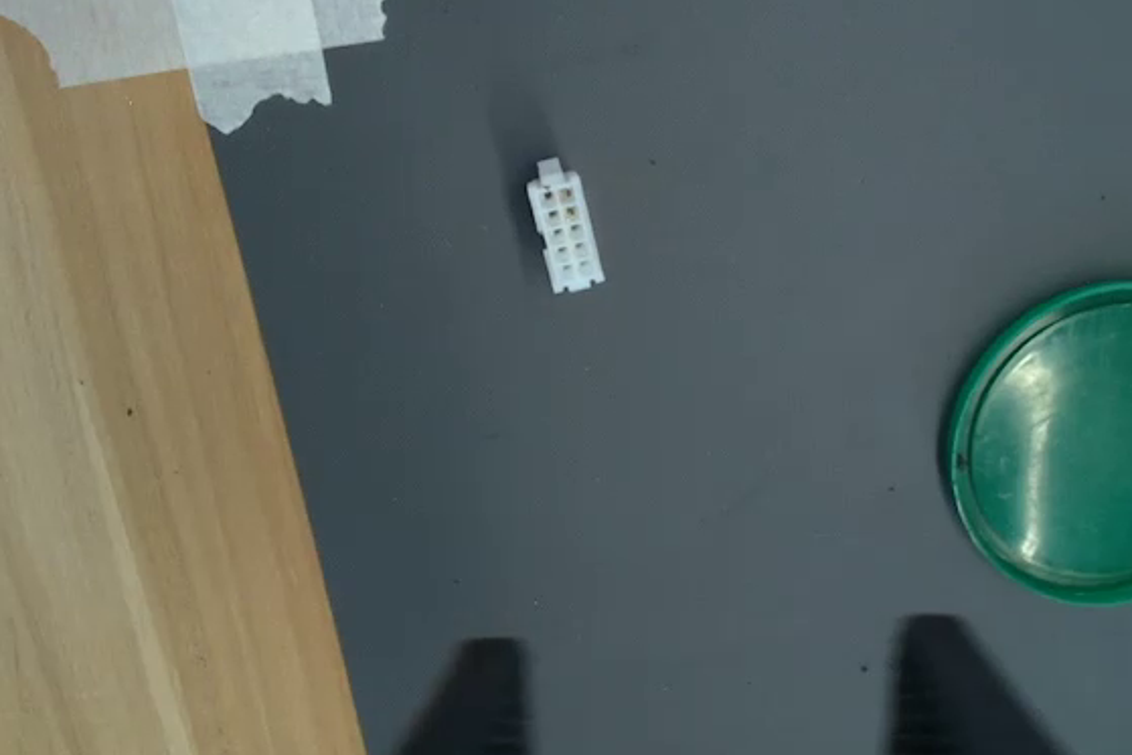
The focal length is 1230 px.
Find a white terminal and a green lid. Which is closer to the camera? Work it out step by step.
White terminal: at (559, 211), depth ≈ 27.3 cm
Green lid: at (1114, 434), depth ≈ 32.7 cm
Comparison: 27.3 < 32.7
Answer: white terminal
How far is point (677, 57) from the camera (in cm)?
28.8
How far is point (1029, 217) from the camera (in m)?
0.310
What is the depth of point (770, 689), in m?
0.338
